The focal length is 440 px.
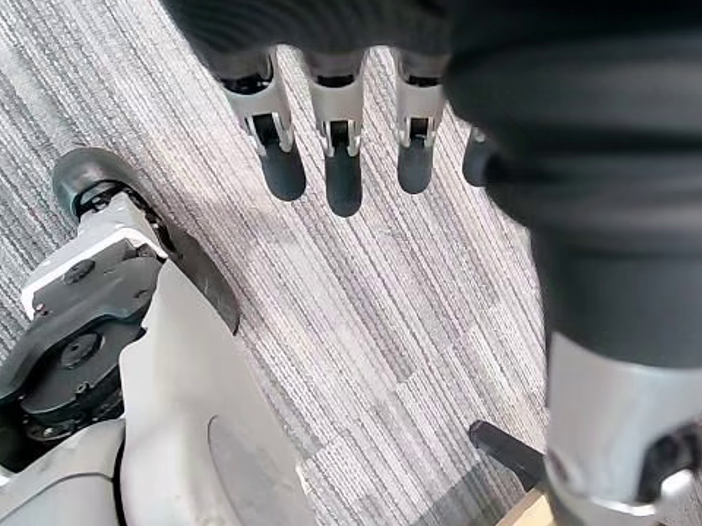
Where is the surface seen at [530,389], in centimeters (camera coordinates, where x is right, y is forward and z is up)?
(21.5, 51.8, -15.2)

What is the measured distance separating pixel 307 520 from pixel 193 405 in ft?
0.133

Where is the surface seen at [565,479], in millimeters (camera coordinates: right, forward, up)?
(29, 59, -30)

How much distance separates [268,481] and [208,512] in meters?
0.025

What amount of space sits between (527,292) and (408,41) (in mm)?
501

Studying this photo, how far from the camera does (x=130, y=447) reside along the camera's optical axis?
2.76 inches

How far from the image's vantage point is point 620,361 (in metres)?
0.050

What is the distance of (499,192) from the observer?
61 mm

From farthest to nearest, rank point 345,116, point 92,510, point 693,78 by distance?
point 345,116 > point 92,510 > point 693,78

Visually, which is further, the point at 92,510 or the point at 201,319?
the point at 201,319

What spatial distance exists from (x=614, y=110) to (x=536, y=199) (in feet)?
0.043

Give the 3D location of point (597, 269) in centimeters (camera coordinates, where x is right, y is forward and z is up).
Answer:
(3.0, 5.3, -0.1)

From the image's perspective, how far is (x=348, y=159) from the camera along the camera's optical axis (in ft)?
0.438

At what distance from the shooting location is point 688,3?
39mm

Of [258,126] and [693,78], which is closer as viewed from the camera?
[693,78]

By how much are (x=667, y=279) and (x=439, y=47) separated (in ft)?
0.130

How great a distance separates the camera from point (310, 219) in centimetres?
43.6

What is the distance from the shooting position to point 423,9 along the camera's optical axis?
57 millimetres

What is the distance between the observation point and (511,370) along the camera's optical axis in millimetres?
509

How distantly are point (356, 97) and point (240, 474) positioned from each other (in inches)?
3.51

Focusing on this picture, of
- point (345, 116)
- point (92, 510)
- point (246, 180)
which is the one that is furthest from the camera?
point (246, 180)

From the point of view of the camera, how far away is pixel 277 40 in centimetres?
7.2

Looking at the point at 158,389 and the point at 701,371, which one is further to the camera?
the point at 158,389
